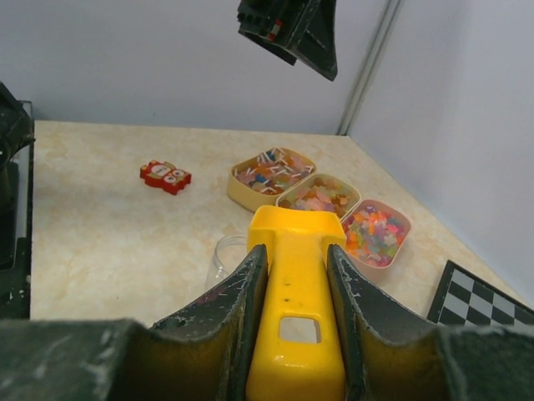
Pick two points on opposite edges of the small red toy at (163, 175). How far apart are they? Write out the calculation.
True span ≈ 7.5 cm
Edges: (141, 167), (187, 184)
Span in the image = √((187 - 141)² + (184 - 167)²) = 49 px
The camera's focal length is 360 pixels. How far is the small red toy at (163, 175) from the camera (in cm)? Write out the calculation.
Distance from the camera = focal length · true span / span in the image = 360 · 7.5 / 49 = 55.1 cm
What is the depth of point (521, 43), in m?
0.648
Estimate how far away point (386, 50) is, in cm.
90.6
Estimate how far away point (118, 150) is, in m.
0.621
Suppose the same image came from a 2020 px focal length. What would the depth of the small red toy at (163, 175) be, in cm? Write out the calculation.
Distance from the camera = focal length · true span / span in the image = 2020 · 7.5 / 49 = 309.2 cm
